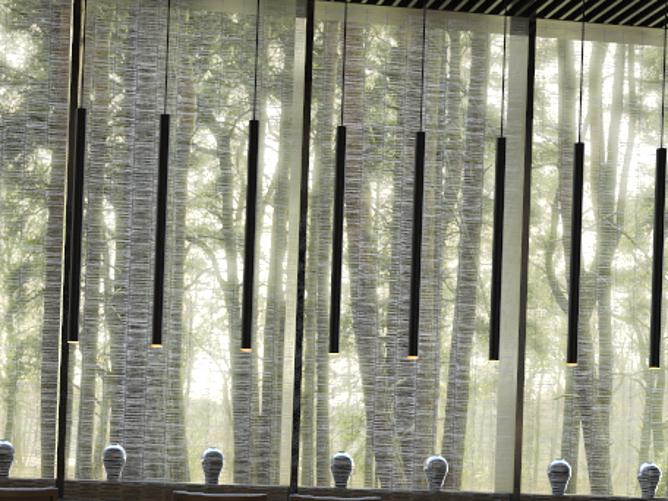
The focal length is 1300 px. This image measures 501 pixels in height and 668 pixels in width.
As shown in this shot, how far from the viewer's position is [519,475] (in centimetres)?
861

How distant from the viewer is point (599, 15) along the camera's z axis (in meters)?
8.97

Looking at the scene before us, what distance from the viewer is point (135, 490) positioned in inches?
317

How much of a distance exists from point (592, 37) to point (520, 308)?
191 centimetres

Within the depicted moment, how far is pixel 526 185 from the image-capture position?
8.89m

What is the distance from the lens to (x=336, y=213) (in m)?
7.32

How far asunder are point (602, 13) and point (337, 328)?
3.10 meters

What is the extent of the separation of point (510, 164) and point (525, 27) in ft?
2.95

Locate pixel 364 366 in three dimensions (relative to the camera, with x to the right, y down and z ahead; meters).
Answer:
(0.51, 1.96, 21.89)

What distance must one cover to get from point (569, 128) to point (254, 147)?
2.71 m

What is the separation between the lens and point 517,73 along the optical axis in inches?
360

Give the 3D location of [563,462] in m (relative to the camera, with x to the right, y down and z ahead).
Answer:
(1.53, 1.42, 8.76)

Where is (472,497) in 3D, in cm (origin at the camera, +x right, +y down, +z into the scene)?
(92, 163, 857)

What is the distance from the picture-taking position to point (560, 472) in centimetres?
878

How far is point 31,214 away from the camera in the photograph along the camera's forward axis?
8136 millimetres

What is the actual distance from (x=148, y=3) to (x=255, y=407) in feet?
43.6

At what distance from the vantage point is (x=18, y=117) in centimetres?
820
